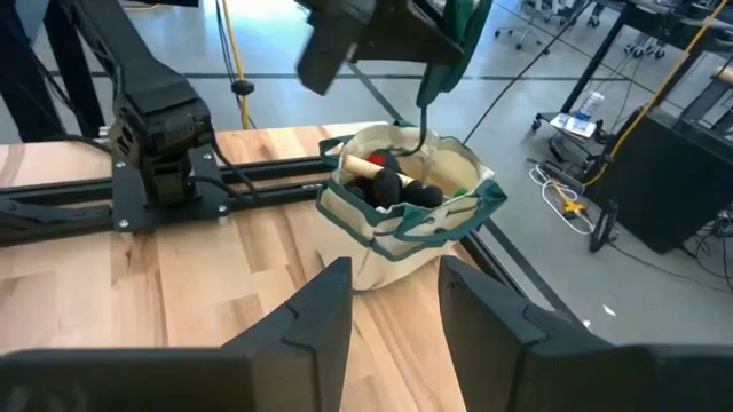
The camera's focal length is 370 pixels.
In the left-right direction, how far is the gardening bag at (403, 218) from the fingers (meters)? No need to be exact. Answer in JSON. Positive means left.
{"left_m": -0.03}
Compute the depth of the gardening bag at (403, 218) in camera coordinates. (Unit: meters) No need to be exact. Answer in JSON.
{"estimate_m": 0.35}
